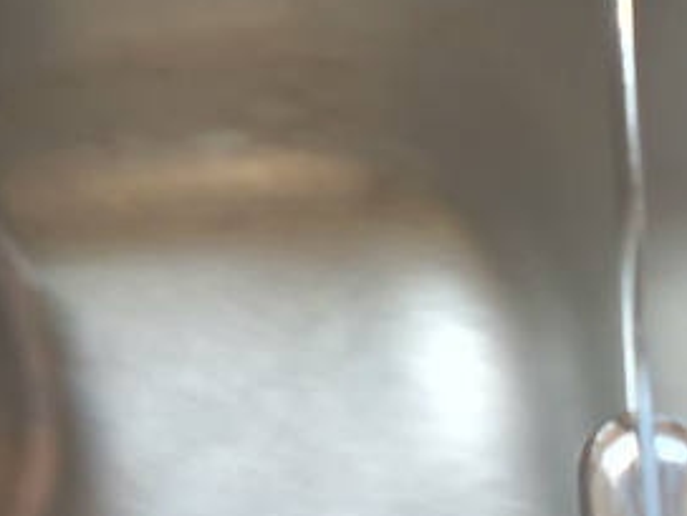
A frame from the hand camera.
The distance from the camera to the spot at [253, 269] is 45cm.
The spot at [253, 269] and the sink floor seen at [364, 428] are 6cm apart.
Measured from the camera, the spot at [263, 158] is 45cm away.
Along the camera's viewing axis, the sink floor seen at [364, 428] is 44cm out.
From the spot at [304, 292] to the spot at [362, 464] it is 5cm.
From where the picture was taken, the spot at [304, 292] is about 45cm away.
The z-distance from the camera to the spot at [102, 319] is 44cm.
